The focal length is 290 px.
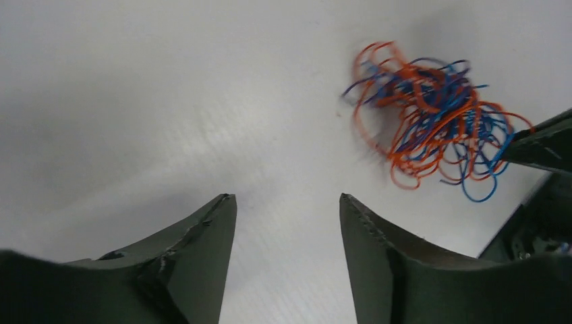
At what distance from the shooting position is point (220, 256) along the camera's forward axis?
11.8 centimetres

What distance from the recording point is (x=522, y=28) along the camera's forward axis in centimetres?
36.1

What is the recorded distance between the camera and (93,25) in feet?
0.516

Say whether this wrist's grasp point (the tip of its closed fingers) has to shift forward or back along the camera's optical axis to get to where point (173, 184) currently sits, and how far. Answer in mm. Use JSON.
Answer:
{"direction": "forward", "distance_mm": 30}

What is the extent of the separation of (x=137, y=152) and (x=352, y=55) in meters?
0.178

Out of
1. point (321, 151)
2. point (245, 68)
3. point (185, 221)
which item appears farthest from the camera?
point (321, 151)

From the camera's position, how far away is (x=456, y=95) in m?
0.214

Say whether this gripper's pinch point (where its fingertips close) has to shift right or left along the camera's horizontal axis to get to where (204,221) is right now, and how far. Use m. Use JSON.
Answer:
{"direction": "left", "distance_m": 0.028}

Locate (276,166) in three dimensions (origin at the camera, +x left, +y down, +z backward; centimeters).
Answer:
(0.8, 0.0, -21.1)

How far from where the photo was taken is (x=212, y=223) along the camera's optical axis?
0.106 m

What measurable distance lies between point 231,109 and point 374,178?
138 millimetres

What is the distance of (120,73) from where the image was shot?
16.4 centimetres

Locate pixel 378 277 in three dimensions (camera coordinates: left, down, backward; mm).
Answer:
(-26, 32, -85)

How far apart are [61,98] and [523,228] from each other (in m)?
0.498

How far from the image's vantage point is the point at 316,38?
8.78 inches

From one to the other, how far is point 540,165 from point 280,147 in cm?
18.2

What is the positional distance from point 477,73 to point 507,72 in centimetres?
6.4

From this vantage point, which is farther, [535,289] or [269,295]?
[269,295]

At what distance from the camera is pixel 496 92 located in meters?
0.340

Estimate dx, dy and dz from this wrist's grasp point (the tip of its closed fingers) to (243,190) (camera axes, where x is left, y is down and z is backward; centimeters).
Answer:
(2.8, -0.2, -5.1)

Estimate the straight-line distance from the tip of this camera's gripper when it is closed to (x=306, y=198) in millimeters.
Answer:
77

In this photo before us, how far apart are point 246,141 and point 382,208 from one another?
0.141m

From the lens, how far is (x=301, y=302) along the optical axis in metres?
0.226

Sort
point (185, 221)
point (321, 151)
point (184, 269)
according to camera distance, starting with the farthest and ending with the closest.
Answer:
1. point (321, 151)
2. point (185, 221)
3. point (184, 269)

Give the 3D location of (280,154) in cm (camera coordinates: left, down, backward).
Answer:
(0.5, -0.9, -21.3)

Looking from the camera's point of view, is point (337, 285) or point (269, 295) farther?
point (337, 285)

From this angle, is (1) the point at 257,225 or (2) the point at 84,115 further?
(1) the point at 257,225
